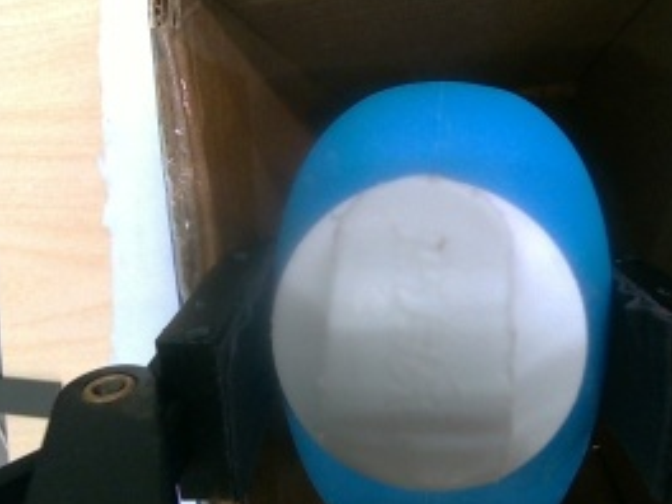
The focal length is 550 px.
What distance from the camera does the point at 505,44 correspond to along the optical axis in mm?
150

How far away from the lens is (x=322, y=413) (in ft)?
0.222

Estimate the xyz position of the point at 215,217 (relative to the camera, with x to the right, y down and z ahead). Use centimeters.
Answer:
(-2.0, -0.6, 9.6)

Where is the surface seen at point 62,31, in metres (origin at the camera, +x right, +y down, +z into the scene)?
(-0.146, -0.118, 0.304)

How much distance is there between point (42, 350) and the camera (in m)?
0.322

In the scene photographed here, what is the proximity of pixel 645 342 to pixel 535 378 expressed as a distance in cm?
2.2

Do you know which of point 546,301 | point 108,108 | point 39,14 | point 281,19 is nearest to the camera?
point 546,301

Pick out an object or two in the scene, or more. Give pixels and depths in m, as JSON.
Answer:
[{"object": "brown box walls", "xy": [255, 16], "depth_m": 0.114}]

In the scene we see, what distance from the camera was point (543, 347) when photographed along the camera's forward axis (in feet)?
0.206

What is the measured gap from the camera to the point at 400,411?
65mm

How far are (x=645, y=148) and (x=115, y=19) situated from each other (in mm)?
259

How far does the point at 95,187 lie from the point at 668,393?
0.296 m

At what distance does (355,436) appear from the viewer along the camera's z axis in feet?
0.220

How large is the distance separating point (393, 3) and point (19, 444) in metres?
0.341

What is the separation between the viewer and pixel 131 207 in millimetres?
285

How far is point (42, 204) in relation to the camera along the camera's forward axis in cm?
31.5

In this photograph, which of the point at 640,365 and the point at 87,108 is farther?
the point at 87,108

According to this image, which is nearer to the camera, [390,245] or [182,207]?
[390,245]
